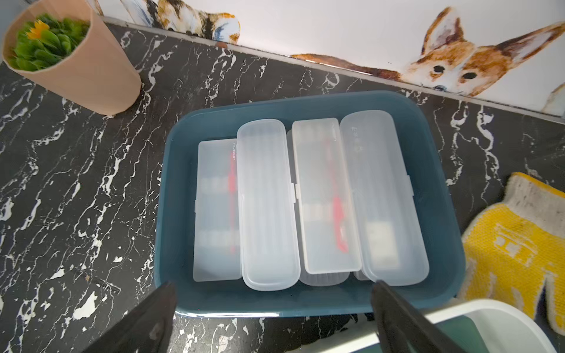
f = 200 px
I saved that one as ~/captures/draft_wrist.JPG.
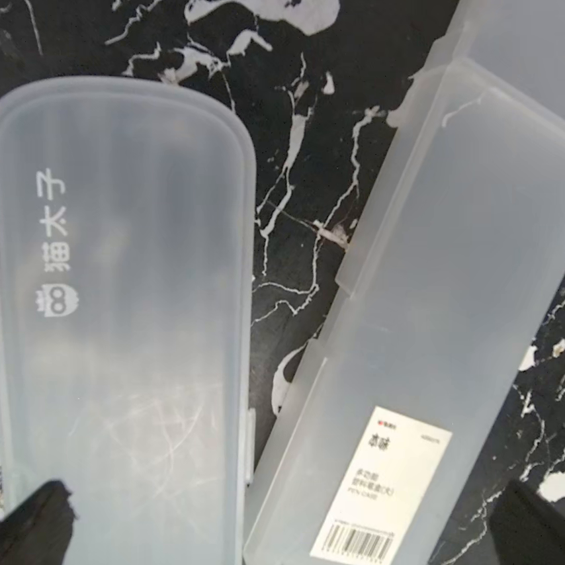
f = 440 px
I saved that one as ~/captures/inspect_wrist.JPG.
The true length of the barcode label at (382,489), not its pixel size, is 5.4 centimetres.
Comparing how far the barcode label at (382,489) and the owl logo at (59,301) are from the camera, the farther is the barcode label.
